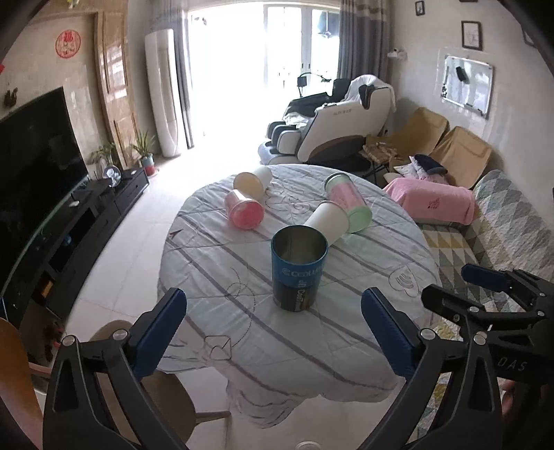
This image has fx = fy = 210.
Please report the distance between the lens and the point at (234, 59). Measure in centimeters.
219.7
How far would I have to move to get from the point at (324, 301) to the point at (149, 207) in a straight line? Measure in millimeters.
1805
